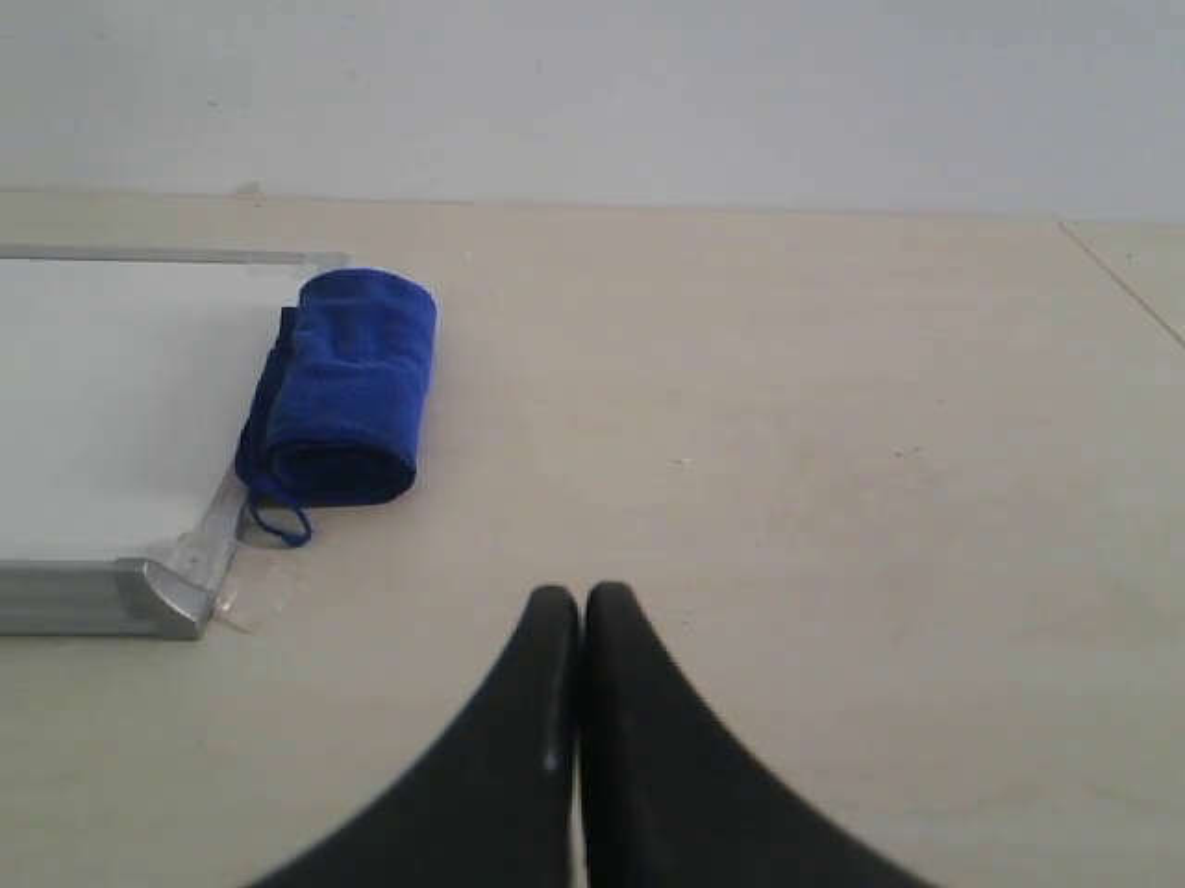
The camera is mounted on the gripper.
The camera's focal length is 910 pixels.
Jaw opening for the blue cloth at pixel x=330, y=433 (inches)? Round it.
Around 3 inches across.

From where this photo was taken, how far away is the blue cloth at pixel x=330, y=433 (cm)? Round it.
The blue cloth at pixel x=330, y=433 sits about 38 centimeters away.

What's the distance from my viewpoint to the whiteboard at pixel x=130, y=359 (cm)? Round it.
Looks like 49 centimeters.

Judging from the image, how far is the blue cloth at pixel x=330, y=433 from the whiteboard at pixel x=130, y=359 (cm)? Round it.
Around 18 centimeters.

